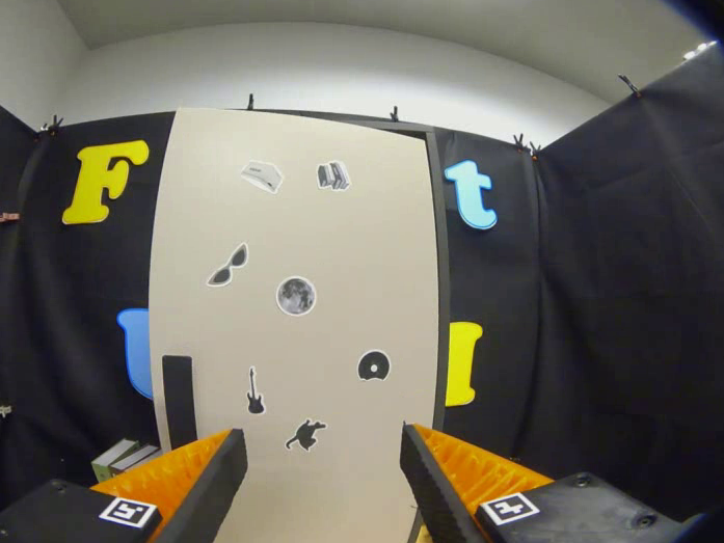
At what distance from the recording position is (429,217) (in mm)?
466

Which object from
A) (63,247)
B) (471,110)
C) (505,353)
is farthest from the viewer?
(471,110)

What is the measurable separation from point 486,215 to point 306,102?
916 mm

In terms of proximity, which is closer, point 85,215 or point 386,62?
point 85,215

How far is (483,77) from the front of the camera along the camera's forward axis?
163.6 cm

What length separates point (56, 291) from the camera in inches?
26.51

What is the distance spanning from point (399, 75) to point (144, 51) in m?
1.317

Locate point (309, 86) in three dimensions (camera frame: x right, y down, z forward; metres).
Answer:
(-0.209, -0.956, 1.288)

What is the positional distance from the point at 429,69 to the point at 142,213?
5.466ft

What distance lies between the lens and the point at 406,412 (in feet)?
1.345

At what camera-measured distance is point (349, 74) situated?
137.2 cm

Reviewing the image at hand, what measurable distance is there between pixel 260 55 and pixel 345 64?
1.390ft

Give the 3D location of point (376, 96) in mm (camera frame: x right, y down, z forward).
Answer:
(97, -945, 1390)

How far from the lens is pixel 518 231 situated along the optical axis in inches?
44.74

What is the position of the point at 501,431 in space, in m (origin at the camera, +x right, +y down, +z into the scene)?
(0.535, 0.652, 1.025)

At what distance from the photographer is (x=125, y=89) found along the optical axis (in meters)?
0.982

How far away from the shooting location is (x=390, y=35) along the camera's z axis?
4.983 feet

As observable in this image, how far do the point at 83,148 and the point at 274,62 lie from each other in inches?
38.47

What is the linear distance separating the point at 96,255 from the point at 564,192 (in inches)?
62.04

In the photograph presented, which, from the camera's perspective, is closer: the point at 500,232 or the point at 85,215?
the point at 85,215

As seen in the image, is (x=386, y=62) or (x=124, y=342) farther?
(x=386, y=62)

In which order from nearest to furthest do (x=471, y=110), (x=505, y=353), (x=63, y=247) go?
(x=63, y=247) → (x=505, y=353) → (x=471, y=110)

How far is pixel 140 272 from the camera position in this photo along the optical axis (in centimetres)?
80.6
